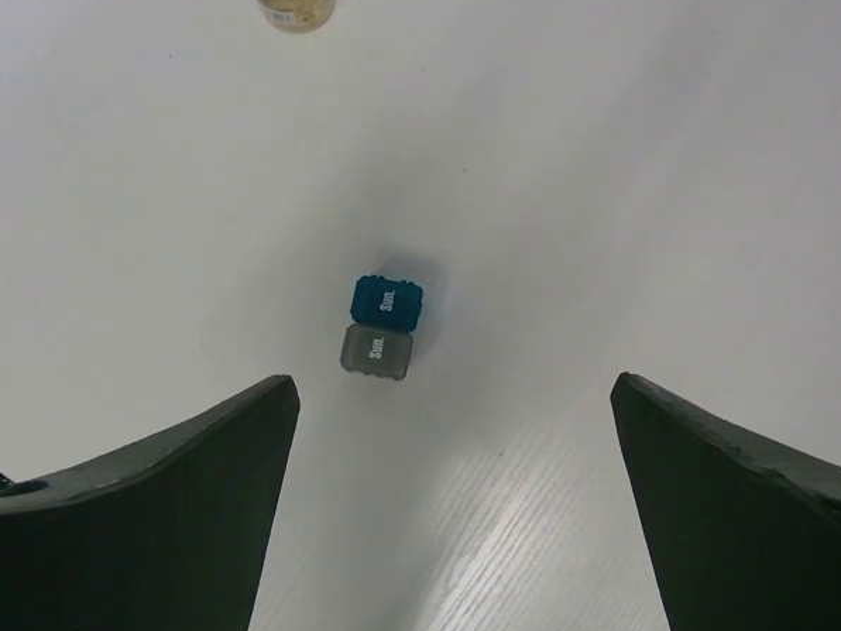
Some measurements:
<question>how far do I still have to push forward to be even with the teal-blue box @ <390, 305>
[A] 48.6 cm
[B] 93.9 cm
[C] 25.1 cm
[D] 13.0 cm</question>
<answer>[D]</answer>
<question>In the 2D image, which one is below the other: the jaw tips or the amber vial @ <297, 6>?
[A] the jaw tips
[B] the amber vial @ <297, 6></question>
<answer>[A]</answer>
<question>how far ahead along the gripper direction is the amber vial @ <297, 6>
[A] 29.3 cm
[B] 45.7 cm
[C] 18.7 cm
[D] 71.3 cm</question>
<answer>[A]</answer>
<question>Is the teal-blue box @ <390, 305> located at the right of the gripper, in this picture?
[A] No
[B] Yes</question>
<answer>[A]</answer>
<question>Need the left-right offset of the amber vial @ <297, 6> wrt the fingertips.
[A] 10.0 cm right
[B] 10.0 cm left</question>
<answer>[B]</answer>
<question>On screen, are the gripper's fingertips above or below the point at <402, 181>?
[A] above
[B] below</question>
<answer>[B]</answer>
